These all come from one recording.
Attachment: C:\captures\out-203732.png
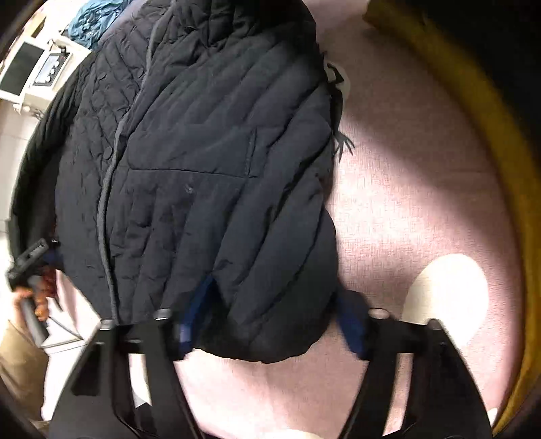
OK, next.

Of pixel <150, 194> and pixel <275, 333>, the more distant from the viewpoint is pixel <150, 194>.
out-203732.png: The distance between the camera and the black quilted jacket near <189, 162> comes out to 10.8 centimetres.
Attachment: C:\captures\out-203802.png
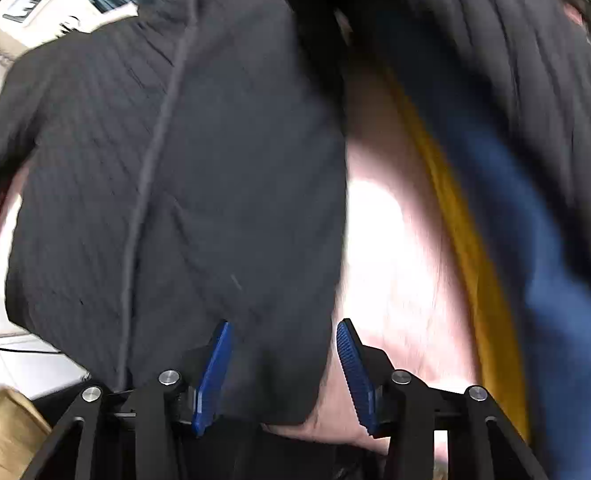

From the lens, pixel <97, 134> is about 24.9 centimetres away.
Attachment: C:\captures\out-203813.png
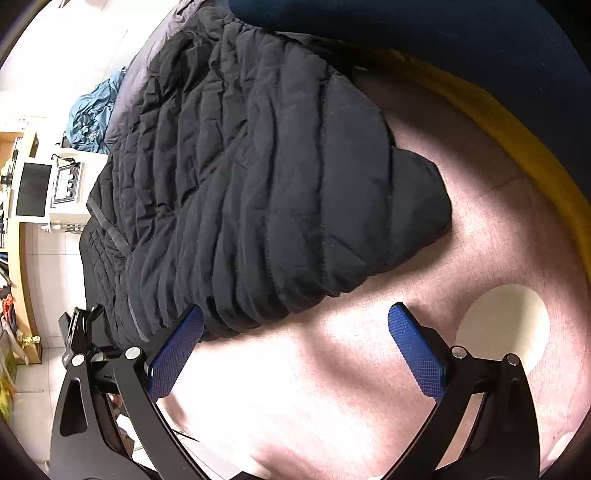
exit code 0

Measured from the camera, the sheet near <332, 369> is 15.2 centimetres away.
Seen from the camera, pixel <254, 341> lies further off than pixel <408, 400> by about 7.7 centimetres.
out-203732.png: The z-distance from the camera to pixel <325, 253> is 9.9 centimetres.
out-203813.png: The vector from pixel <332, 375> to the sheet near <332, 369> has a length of 0.5 centimetres.
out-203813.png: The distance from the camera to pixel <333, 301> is 15.7 centimetres.
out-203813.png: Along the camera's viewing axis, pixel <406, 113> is 12.9 centimetres out.
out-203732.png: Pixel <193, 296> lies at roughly 8.8 centimetres from the camera.
